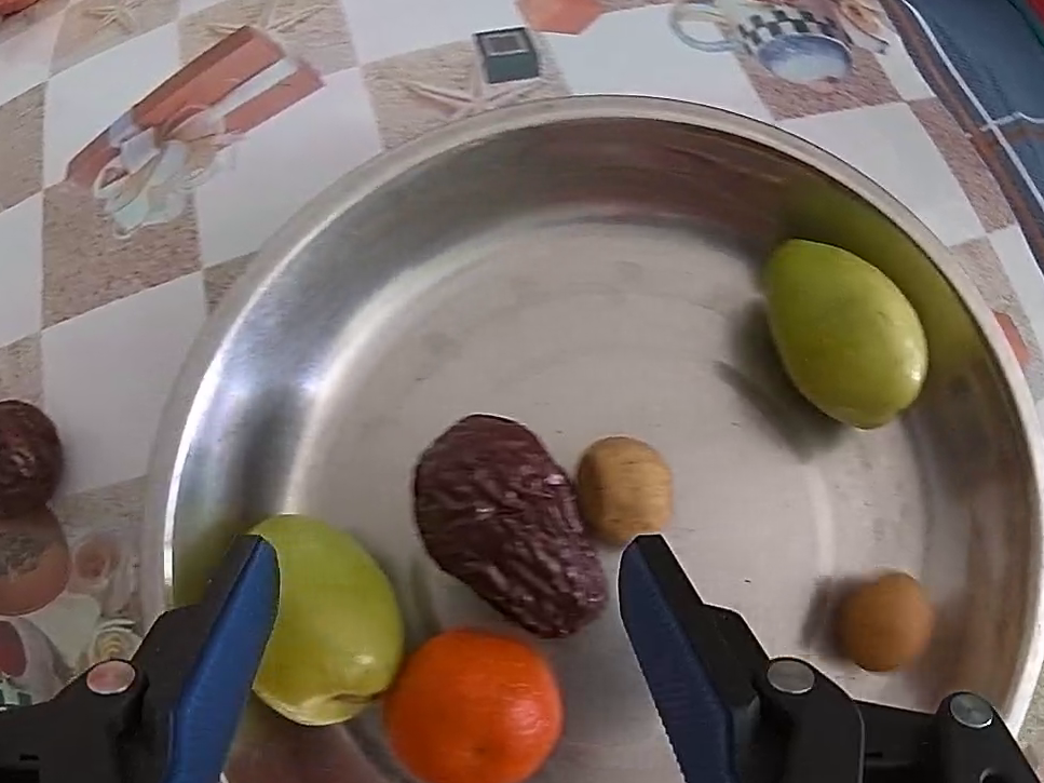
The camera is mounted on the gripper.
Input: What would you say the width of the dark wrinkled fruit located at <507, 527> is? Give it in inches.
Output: about 1.3 inches
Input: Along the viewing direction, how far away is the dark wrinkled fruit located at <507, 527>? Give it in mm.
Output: about 138 millimetres
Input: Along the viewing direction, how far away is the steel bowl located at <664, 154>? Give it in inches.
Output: about 6.8 inches
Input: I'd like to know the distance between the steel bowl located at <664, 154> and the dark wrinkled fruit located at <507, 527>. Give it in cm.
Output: about 11.1 centimetres
